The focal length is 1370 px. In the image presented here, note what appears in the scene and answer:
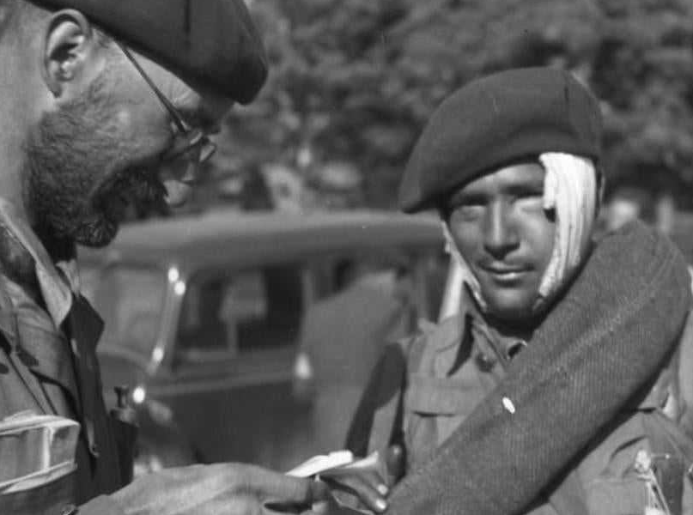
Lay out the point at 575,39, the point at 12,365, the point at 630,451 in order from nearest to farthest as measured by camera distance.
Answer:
1. the point at 12,365
2. the point at 630,451
3. the point at 575,39

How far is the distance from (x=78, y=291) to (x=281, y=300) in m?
5.79

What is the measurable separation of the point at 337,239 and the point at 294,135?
2589 centimetres

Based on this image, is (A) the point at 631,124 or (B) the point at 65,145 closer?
(B) the point at 65,145

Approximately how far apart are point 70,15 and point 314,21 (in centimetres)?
2880

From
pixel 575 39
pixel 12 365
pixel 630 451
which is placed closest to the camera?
pixel 12 365

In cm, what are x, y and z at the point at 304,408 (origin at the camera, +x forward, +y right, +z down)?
(758, -23, 83)

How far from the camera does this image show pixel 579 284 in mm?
2590

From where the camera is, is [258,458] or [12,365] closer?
[12,365]

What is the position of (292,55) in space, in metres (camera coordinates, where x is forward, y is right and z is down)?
(30.68, -1.20, -4.51)

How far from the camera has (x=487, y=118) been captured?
103 inches

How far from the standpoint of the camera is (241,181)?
32.9m

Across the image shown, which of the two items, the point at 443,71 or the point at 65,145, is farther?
the point at 443,71

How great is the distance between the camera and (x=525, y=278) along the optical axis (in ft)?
8.68

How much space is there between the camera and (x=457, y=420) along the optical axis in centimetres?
262

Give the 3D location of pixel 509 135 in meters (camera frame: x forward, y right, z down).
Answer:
(2.62, 0.31, -0.23)

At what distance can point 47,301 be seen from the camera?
1.92 m

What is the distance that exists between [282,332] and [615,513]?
18.1 feet

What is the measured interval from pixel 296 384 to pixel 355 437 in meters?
4.76

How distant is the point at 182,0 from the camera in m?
1.82

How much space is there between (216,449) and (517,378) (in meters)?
4.82

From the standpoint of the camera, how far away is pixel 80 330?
82.2 inches

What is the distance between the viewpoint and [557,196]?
2.61 metres
